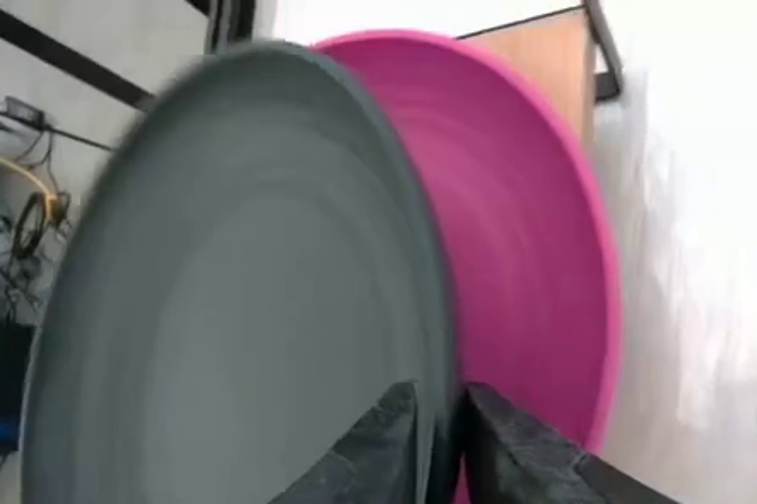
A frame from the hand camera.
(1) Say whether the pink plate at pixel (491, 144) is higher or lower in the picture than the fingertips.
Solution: Higher.
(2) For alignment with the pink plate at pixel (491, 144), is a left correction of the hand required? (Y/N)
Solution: N.
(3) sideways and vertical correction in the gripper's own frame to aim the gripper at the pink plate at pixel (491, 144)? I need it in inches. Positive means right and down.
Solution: (1, -2)
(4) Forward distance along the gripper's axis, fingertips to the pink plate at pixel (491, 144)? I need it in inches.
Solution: 2
